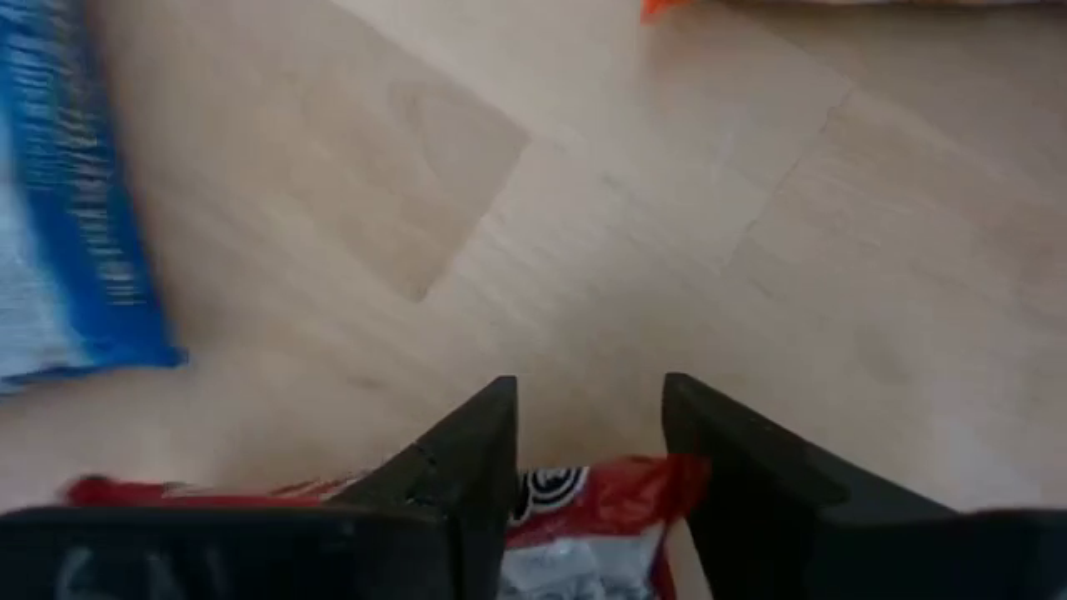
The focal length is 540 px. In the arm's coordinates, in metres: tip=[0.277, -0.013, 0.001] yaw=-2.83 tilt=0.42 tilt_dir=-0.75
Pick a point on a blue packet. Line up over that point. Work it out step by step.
Blue packet: pixel (84, 324)
Going straight down, the gripper lands at: (594, 386)
Error right in the picture ≈ -0.111 m
Error up in the picture ≈ 0.014 m
Picture right, in the arm's axes = (cos(yaw), sin(yaw)) = (cos(-2.83), sin(-2.83)) = (-0.952, -0.307)
Picture up, in the arm's axes = (-sin(yaw), cos(yaw)) = (0.307, -0.952)
Move = error right × picture right + error up × picture up = -0.111 × (-0.952, -0.307) + 0.014 × (0.307, -0.952) = (0.110, 0.021) m
New position = tip + move = (0.277, -0.013) + (0.110, 0.021) = (0.387, 0.008) m
Length of the move = √(0.110² + 0.021²) = 0.112 m
Lined up already (within 0.02 m)? 0.112 ≥ 0.02, so no
